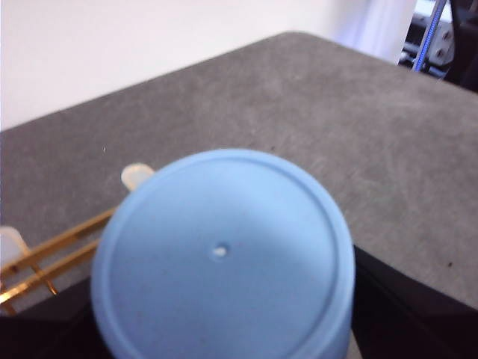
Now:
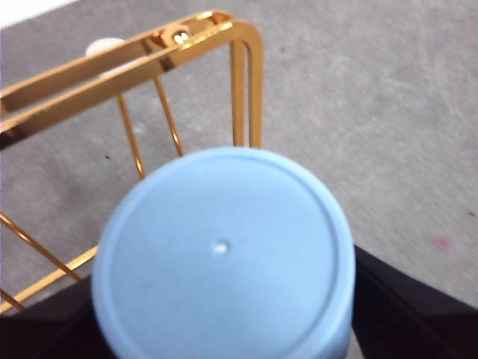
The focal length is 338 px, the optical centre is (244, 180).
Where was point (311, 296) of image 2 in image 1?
moved
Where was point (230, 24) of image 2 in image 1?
moved
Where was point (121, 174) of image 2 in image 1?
hidden
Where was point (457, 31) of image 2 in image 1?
[416, 138]
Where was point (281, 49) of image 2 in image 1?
[272, 148]
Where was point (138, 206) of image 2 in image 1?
moved
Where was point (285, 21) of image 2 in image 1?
[276, 124]
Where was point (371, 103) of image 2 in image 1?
[345, 198]
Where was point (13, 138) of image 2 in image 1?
moved
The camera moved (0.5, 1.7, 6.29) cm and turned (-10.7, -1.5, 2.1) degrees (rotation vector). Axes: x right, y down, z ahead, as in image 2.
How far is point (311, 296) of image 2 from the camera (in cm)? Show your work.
In image 1: it moved, so can't triangulate
Depth by eye ≈ 7.2 cm
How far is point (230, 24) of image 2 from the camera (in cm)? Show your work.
In image 1: it moved, so can't triangulate
Depth by eye ≈ 12.0 cm
